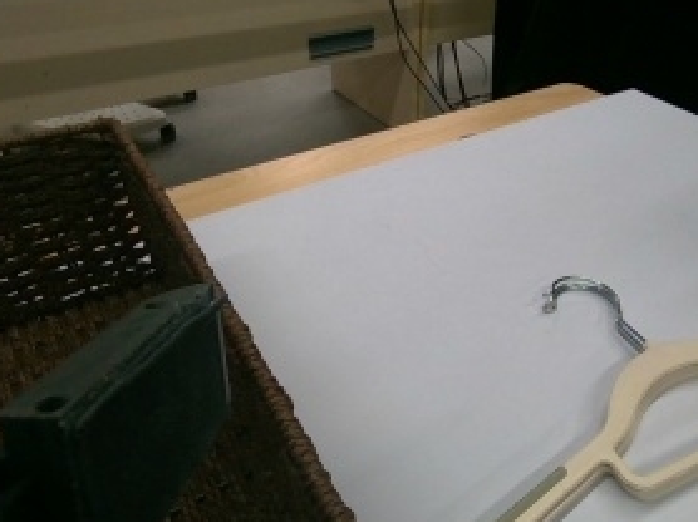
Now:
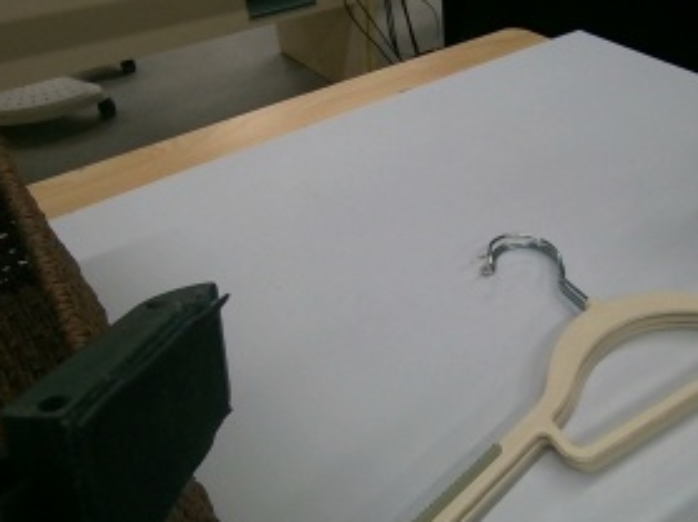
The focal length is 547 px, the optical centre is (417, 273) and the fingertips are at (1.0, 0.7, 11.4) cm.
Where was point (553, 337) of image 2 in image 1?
[612, 374]
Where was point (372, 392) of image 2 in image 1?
[444, 411]
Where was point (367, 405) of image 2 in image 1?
[440, 422]
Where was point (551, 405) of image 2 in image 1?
[612, 436]
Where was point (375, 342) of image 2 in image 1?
[445, 366]
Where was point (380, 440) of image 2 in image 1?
[452, 454]
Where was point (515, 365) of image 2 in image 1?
[577, 396]
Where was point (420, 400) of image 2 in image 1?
[488, 421]
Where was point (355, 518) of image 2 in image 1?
[430, 521]
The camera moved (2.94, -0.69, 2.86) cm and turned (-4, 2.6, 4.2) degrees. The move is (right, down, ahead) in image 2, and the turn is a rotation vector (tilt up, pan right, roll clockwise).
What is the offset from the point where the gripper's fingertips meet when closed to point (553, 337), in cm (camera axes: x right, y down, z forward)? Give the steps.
Same point in image 1: (612, 374)
Lens distortion: small
Without the rotation = (612, 374) rotated by (4, -2.6, -4.2) degrees = (588, 321)
Disparity in x = 588 − 553 = 35 px
Pixels from centre = 588 − 417 = 171 px
Depth = (focal length × move right − pixels from centre × move ahead) / disparity = (547 × 2.94 − 171 × 2.86) / 35 = (1608.18 − 489.06) / 35 = 1119.12 / 35 = 32.0 cm
Right of the camera = (x − centre x) × depth / focal length = (553 − 417) × 32.0 / 547 = 8.0 cm
Down from the camera = (y − centre y) × depth / focal length = (337 − 273) × 32.0 / 547 = 3.7 cm
From the fingertips = (right, down, depth) − fingertips = (8.0, 3.7, 32.0) − (1.0, 0.7, 11.4) = (7.0, 3.0, 20.6) cm
Between the fingers? no
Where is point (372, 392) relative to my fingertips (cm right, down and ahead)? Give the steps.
Same point in image 1: (444, 411)
Lens distortion: small
Without the rotation = (444, 411) rotated by (4, -2.6, -4.2) degrees = (427, 369)
Disparity in x = 427 − 372 = 55 px
Pixels from centre = 427 − 417 = 10 px
Depth = (focal length × move right − pixels from centre × move ahead) / disparity = (547 × 2.94 − 10 × 2.86) / 55 = (1608.18 − 28.6) / 55 = 1579.58 / 55 = 28.7 cm
Right of the camera = (x − centre x) × depth / focal length = (372 − 417) × 28.7 / 547 = -2.4 cm
Down from the camera = (y − centre y) × depth / focal length = (392 − 273) × 28.7 / 547 = 6.2 cm
From the fingertips = (right, down, depth) − fingertips = (-2.4, 6.2, 28.7) − (1.0, 0.7, 11.4) = (-3.4, 5.5, 17.3) cm
Between the fingers? no
